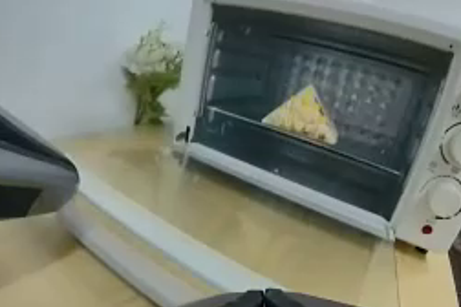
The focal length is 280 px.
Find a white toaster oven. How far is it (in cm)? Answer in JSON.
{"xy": [416, 97], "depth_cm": 30.1}
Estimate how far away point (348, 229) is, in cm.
35.5
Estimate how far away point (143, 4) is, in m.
0.469
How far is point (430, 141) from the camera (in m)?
0.277
